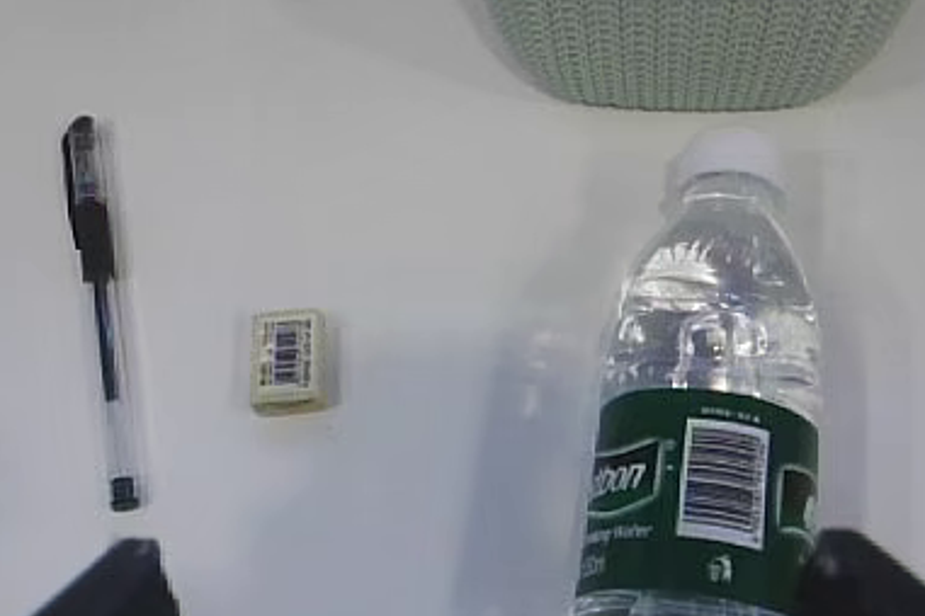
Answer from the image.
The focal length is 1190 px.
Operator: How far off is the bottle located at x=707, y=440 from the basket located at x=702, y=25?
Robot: The distance from the basket located at x=702, y=25 to the bottle located at x=707, y=440 is 13.1 cm.
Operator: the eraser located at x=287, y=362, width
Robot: The width of the eraser located at x=287, y=362 is 2.4 cm.
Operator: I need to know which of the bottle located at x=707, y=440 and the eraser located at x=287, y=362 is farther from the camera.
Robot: Ranking the bottle located at x=707, y=440 and the eraser located at x=287, y=362 by depth, the farther comes out as the eraser.
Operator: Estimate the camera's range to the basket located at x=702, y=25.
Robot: The distance from the camera to the basket located at x=702, y=25 is 35.5 cm.
